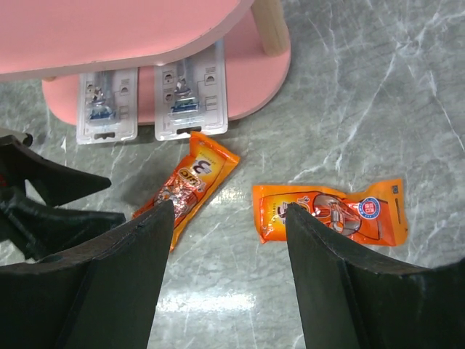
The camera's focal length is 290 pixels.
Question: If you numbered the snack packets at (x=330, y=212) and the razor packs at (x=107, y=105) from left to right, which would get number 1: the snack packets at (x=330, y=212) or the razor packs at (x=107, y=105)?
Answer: the razor packs

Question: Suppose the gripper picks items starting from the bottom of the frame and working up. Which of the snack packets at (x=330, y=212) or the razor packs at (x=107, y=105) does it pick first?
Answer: the snack packets

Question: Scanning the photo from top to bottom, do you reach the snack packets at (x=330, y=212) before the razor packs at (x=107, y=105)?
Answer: no

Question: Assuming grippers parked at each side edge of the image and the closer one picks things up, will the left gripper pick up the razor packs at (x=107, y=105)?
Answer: yes

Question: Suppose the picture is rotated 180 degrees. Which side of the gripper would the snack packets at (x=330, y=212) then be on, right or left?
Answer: left

